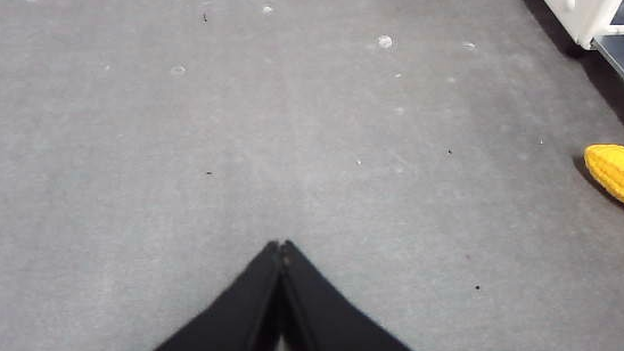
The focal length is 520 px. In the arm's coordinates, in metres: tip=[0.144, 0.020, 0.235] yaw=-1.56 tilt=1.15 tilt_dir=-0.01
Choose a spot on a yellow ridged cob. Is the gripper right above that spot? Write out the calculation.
Yellow ridged cob: pixel (613, 173)
Where the gripper would land: below the image
Gap right in the image ≈ 0.271 m
Gap up in the image ≈ 0.216 m
Image right, in the arm's axes = (cos(yaw), sin(yaw)) = (cos(-1.56), sin(-1.56)) = (0.011, -1.000)
Image up, in the arm's axes = (-sin(yaw), cos(yaw)) = (1.000, 0.011)
Move = gap right × image right + gap up × image up = 0.271 × (0.011, -1.000) + 0.216 × (1.000, 0.011) = (0.219, -0.269) m
New position = tip + move = (0.144, 0.020) + (0.219, -0.269) = (0.363, -0.249) m
Distance to move = √(0.219² + (-0.269)²) = 0.347 m
Lined up (within 0.02 m)? 0.347 ≥ 0.02, so no
